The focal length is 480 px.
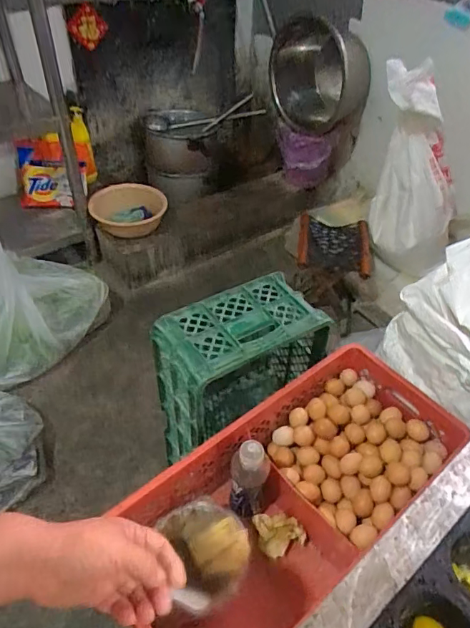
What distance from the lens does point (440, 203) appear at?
1681 millimetres

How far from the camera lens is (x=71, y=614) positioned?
1135mm

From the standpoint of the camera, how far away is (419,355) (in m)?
0.973

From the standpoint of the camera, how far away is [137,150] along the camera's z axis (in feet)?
7.201

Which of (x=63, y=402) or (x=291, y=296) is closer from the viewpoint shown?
(x=291, y=296)

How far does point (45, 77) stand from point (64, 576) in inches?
65.42

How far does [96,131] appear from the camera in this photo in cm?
220.3

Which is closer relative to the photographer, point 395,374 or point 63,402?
point 395,374

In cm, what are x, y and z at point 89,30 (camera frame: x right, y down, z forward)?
(-51.5, -101.6, 182.1)

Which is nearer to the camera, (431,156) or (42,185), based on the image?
(431,156)

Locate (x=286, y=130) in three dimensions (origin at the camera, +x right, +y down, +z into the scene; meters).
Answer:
(0.231, -0.797, 2.104)

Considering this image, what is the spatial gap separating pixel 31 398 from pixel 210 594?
1.041m

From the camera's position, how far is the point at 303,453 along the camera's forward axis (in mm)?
977

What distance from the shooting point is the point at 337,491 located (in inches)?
36.19

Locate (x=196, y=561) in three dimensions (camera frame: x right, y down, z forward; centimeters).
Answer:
(-6.6, 43.2, 83.2)

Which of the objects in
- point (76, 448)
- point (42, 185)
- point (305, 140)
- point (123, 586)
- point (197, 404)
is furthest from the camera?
point (305, 140)

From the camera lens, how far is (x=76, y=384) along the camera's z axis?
5.389 ft

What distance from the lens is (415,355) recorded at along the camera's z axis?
0.981m

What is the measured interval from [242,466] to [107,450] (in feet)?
2.766

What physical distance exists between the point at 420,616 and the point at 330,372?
62.9 centimetres

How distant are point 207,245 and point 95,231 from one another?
44.5cm

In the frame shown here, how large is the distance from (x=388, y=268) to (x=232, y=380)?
0.918m

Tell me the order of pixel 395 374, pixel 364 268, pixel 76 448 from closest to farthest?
pixel 395 374
pixel 76 448
pixel 364 268
